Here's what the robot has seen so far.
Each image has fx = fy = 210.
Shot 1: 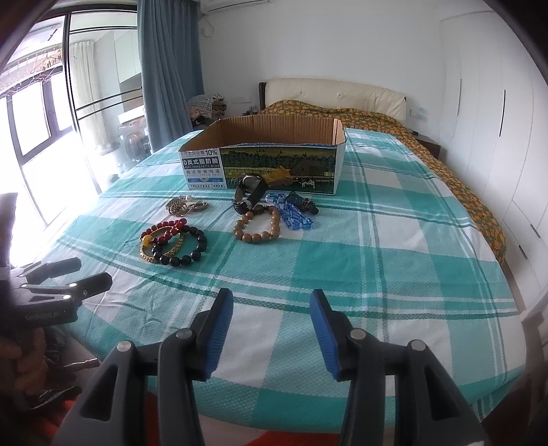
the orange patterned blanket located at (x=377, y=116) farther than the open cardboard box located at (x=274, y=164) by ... 1.471m
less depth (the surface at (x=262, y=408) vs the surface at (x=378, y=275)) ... the surface at (x=262, y=408)
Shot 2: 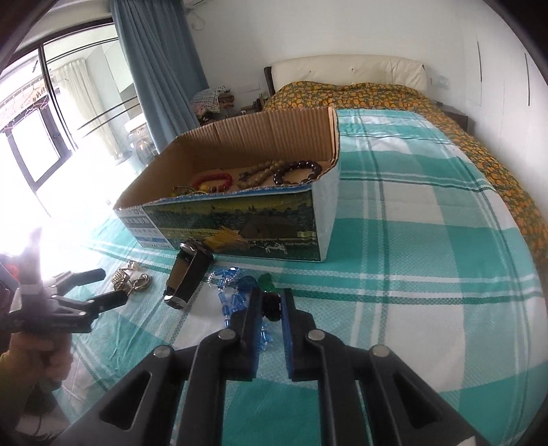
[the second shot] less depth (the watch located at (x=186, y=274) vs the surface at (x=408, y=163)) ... the watch located at (x=186, y=274)
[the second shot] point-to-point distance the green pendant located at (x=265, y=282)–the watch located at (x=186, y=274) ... 0.075m
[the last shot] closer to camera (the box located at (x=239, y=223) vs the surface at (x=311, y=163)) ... the box located at (x=239, y=223)
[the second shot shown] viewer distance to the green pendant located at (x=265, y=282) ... 0.191m
